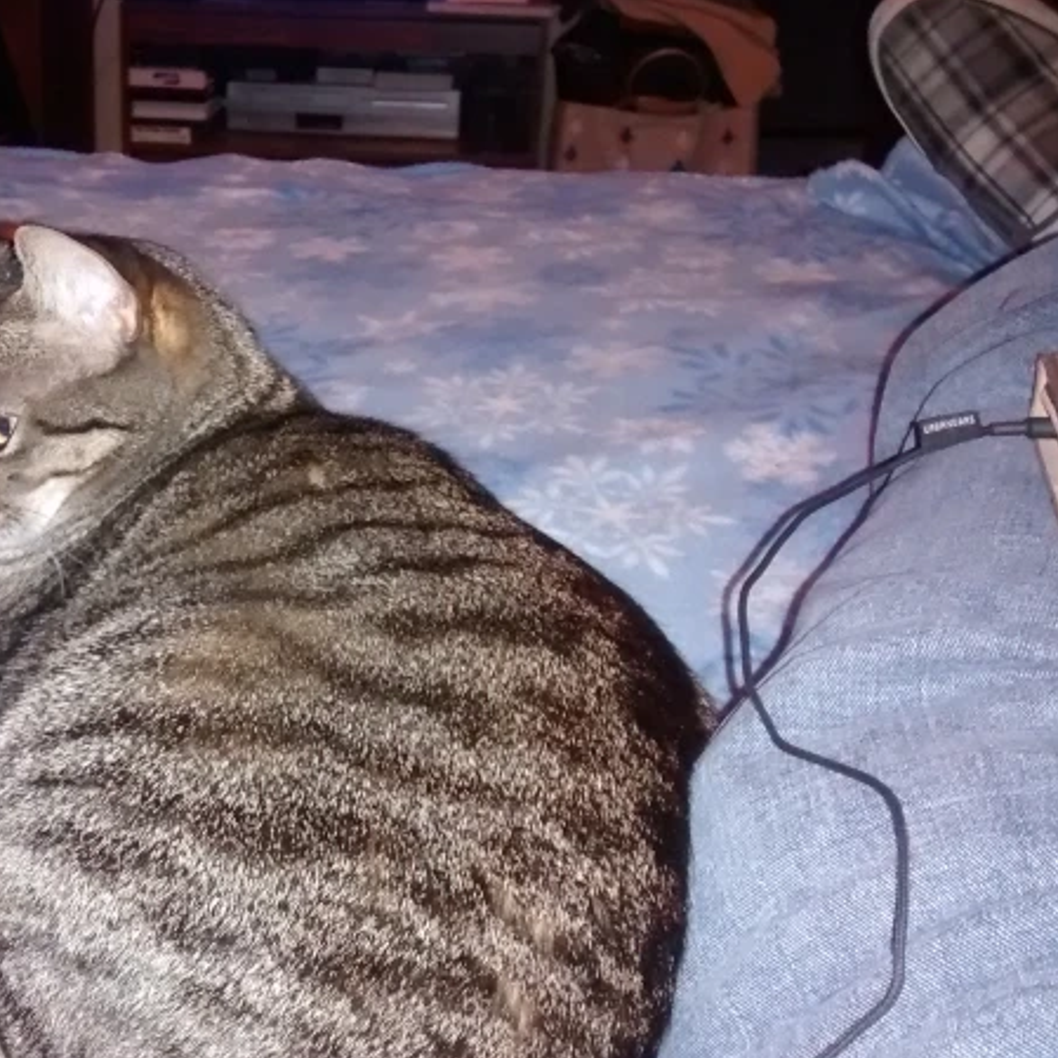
Prompt: Estimate the camera's range to the handbag at [656, 128].
Response: The camera is 3.35m from the handbag at [656, 128].

